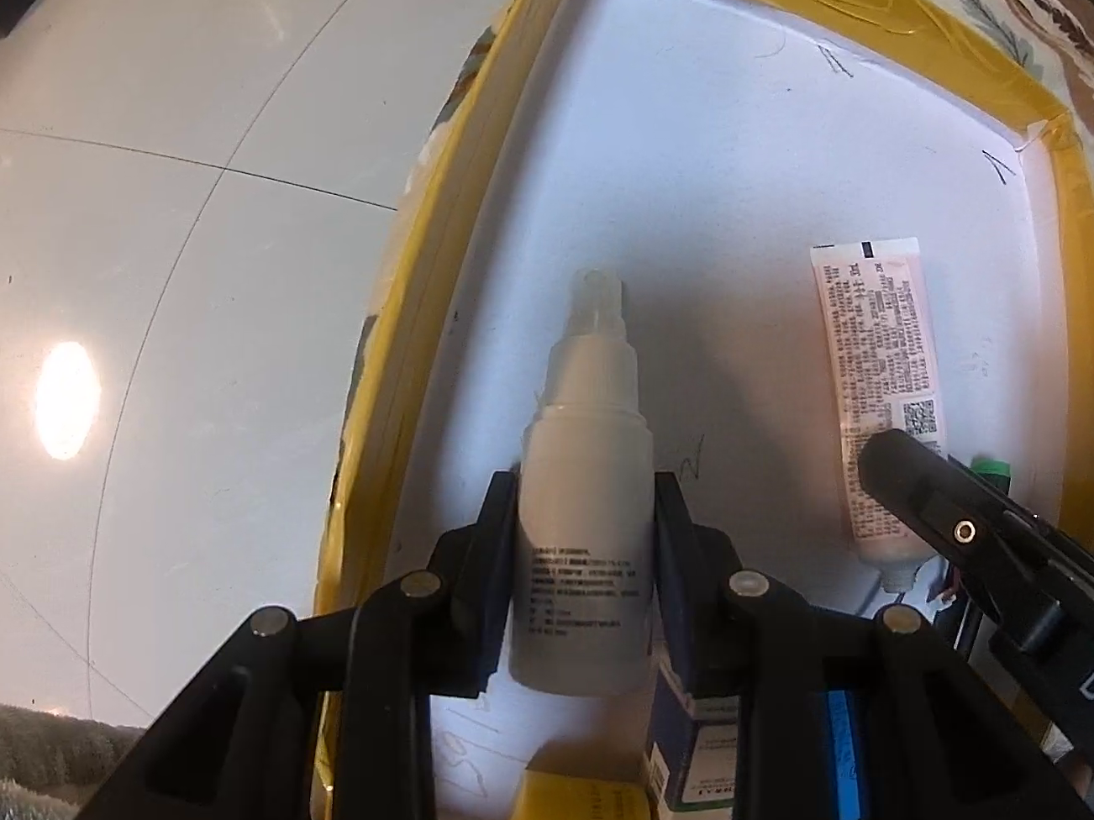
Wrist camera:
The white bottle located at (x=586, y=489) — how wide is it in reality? about 2.7 cm
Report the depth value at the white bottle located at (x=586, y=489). about 9.8 cm
